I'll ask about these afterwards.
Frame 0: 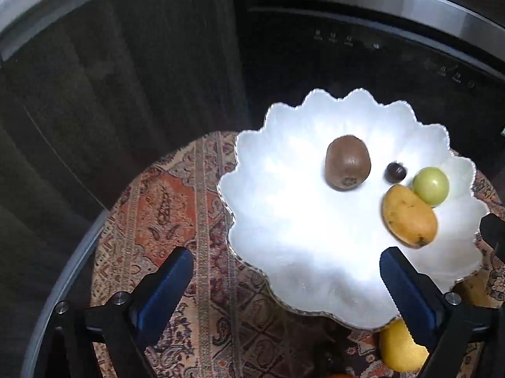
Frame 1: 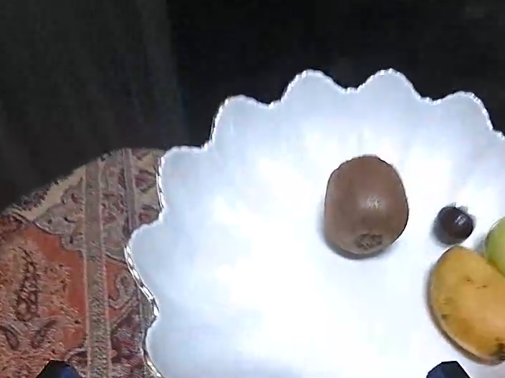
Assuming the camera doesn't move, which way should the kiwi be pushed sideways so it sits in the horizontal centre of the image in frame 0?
left
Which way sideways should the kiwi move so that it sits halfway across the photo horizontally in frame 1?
left
